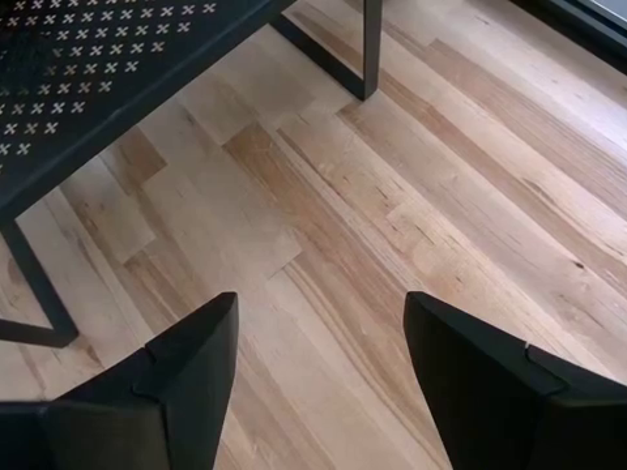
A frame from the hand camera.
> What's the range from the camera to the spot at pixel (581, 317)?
28.8 cm.
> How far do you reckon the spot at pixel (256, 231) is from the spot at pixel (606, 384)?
28.2 cm.
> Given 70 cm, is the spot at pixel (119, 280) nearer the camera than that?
Yes.
